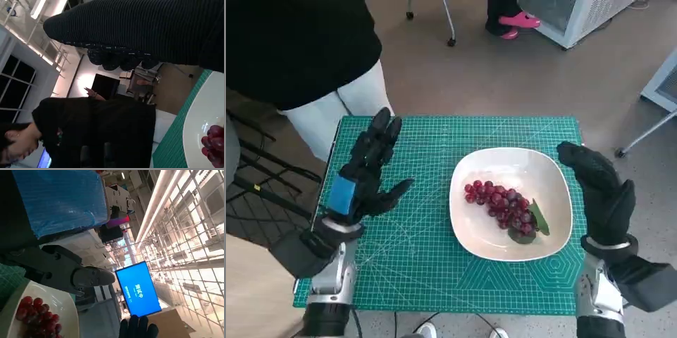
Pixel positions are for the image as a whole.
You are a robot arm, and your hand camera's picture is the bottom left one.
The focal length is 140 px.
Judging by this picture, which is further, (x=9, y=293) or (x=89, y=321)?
(x=89, y=321)

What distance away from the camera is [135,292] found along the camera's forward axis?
140.9 centimetres

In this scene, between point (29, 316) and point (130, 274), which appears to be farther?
point (130, 274)

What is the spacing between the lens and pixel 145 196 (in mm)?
5348

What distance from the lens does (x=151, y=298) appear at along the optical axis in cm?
138.7

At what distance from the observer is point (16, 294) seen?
246mm

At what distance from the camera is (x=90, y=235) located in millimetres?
1965

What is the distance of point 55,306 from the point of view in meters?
0.390

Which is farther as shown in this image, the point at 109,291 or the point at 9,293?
the point at 109,291

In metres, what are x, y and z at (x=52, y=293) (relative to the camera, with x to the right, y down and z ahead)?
(-0.160, 0.106, 0.375)

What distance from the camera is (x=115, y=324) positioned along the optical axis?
1.216 metres

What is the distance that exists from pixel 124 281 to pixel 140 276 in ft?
0.573

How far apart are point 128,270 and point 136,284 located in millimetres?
167

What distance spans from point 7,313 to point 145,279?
1.313 m

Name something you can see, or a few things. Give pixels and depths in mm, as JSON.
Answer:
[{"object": "grapes", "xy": [38, 313], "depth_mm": 258}, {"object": "plate", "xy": [66, 306], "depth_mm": 409}, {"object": "blue screen", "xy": [138, 288], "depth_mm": 1410}]

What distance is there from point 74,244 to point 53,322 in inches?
79.34

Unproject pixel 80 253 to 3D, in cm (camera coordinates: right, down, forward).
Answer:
(-64.2, -3.0, 286.7)

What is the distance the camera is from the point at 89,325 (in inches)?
48.46
